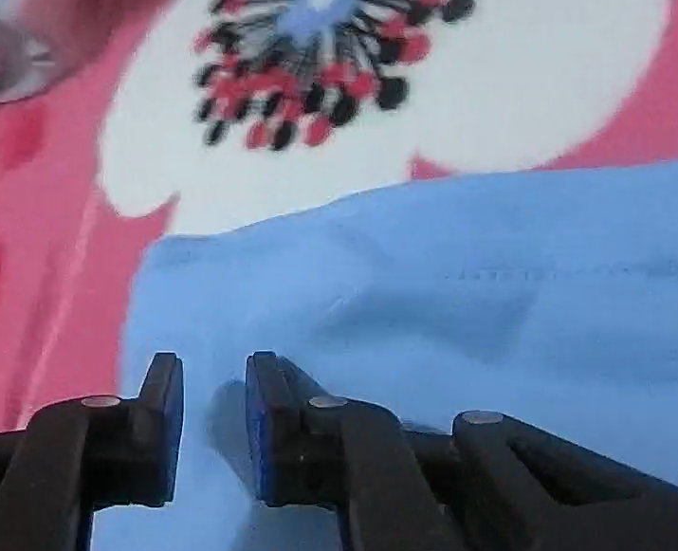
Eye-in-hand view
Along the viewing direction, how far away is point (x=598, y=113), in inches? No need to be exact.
6 in

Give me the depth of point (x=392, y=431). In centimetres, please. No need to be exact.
9 cm

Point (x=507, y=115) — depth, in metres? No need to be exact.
0.16 m

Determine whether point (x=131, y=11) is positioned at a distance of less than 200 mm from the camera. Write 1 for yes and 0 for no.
0

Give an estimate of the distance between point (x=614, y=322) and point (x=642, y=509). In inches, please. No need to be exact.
2 in

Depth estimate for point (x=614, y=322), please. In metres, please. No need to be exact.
0.12 m

